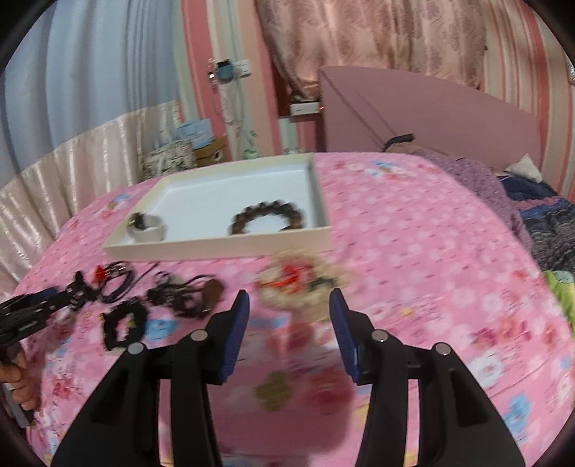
real distance point column 299, row 160 to point column 271, row 274 ... 28 centimetres
estimated depth of point column 421, row 302 ... 16 centimetres
point column 283, row 142 depth (from camera) ... 113 centimetres
camera-nearest of point column 271, row 274 and point column 299, row 160 ... point column 271, row 274
how much farther point column 275, row 263 is than point column 363, row 370 ... 14 centimetres
point column 345, row 327 depth value ... 8 centimetres
